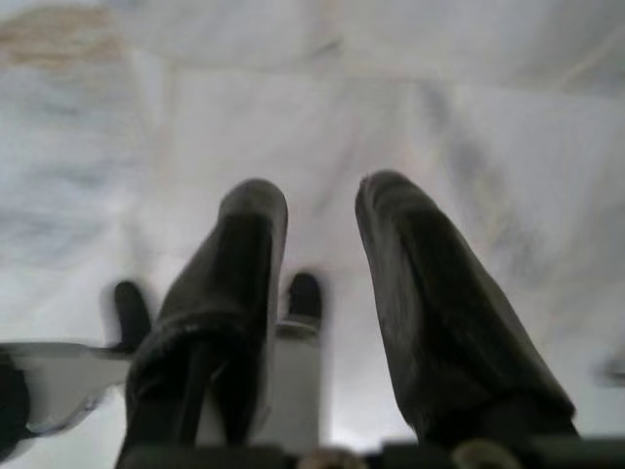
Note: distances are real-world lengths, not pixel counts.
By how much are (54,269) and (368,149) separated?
53.8cm

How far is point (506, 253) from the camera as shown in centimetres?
60.2

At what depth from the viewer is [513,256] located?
60.1 centimetres

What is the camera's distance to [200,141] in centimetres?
62.2

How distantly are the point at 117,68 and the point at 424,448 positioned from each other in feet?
2.353

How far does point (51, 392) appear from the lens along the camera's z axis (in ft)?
1.205

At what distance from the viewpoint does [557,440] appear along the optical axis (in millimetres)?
66

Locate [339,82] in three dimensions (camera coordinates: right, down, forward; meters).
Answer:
(0.043, -0.228, 0.612)

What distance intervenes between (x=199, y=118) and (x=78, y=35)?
0.794ft

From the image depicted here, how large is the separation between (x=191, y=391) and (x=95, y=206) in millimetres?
650

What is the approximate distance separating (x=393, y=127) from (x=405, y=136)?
0.024 m

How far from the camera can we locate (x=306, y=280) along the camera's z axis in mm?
609

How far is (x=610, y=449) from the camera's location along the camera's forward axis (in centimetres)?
6.2

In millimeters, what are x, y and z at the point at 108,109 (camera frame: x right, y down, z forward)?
(-325, -191, 630)

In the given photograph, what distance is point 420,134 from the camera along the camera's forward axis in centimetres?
60.7

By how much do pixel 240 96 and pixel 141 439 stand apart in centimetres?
61.0

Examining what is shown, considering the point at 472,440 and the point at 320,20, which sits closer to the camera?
the point at 472,440

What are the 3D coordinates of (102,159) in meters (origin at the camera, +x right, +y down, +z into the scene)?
(-0.336, -0.112, 0.630)

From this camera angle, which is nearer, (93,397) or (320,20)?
(93,397)

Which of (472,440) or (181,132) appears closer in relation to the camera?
(472,440)

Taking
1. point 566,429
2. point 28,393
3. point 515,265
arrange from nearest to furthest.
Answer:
1. point 566,429
2. point 28,393
3. point 515,265

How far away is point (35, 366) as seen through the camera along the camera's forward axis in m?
0.363

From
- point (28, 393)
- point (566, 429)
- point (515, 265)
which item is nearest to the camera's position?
point (566, 429)
